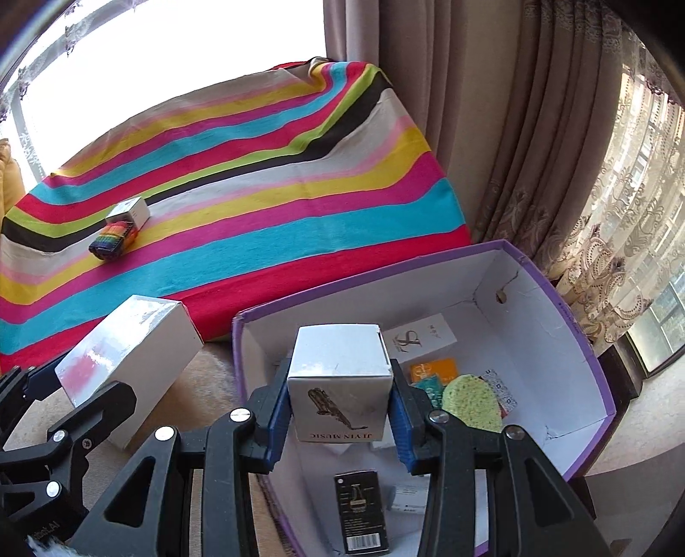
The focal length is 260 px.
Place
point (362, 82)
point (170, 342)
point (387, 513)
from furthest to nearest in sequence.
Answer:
point (362, 82)
point (387, 513)
point (170, 342)

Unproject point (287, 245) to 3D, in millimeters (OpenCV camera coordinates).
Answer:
(-51, -52, 265)

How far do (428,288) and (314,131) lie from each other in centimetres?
35.0

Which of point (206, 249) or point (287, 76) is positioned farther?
point (287, 76)

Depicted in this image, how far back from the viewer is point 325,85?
46.3 cm

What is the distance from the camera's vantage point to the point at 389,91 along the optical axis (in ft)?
0.977

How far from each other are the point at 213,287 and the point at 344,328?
17.0 centimetres

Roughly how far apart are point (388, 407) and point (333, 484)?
185 mm

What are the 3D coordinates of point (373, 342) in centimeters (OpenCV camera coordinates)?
(1.5, 2.0, 10.8)

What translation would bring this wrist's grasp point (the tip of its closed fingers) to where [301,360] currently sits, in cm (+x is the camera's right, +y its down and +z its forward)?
(-1.5, -1.2, -3.1)

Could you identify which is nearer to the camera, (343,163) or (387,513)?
(387,513)

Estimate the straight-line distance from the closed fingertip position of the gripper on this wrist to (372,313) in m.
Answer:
0.155

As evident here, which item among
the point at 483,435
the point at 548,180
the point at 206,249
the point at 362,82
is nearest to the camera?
the point at 483,435

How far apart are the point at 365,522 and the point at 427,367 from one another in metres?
0.168

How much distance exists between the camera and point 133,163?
0.414 m

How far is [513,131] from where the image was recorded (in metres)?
0.583

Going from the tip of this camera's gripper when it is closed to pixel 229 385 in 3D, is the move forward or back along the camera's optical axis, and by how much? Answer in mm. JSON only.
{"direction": "forward", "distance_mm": 49}

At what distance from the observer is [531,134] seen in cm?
52.3

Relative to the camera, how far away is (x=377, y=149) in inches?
13.37

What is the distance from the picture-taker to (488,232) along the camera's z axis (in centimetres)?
89.1

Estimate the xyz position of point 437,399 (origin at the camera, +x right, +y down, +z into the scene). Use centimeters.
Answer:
(9.0, 9.4, 21.2)

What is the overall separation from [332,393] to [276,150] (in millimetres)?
474

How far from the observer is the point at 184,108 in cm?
43.3

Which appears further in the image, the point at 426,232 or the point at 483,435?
the point at 426,232

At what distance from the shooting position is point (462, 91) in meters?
0.435

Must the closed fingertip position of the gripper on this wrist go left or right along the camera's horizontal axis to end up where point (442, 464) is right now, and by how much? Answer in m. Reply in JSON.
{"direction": "right", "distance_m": 0.026}

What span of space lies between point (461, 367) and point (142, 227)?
19.16 inches
